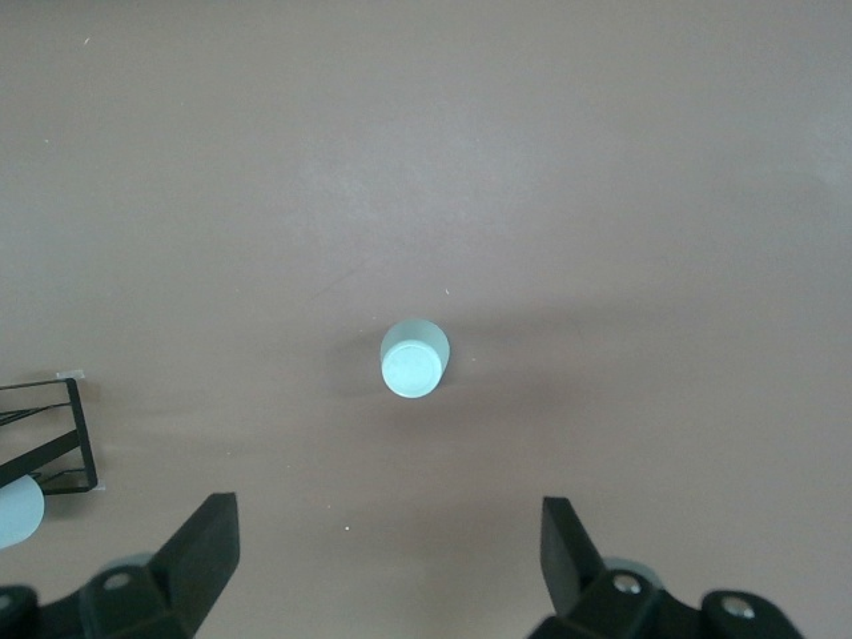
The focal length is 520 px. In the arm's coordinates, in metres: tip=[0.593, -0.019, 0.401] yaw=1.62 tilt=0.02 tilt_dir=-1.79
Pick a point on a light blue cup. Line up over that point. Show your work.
Light blue cup: pixel (416, 346)
Going straight down, the gripper lands at: (420, 348)
Offset right in the image ≈ -0.004 m
Offset up in the image ≈ 0.001 m
Image right, in the arm's axes = (cos(yaw), sin(yaw)) = (cos(1.62), sin(1.62)) = (-0.049, 0.999)
Image up, in the arm's axes = (-sin(yaw), cos(yaw)) = (-0.999, -0.049)
Move = offset right × image right + offset up × image up = -0.004 × (-0.049, 0.999) + 0.001 × (-0.999, -0.049) = (-0.001, -0.004) m
Target = tip + move = (0.593, -0.019) + (-0.001, -0.004) = (0.592, -0.023) m
Length of the move = √((-0.001)² + (-0.004)²) = 0.004 m
Already lined up (within 0.02 m)? 0.004 < 0.02, so yes
